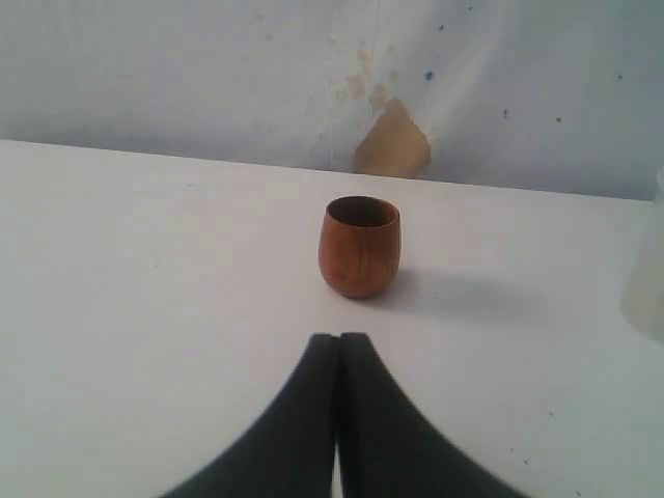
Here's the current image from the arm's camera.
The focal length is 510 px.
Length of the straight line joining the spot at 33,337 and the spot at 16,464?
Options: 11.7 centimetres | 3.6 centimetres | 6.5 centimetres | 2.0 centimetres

11.7 centimetres

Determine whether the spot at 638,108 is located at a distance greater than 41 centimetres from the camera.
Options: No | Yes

Yes

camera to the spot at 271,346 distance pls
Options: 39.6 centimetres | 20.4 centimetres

39.6 centimetres

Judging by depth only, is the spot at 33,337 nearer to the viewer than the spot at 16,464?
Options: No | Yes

No

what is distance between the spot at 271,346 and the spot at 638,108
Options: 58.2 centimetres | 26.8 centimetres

58.2 centimetres

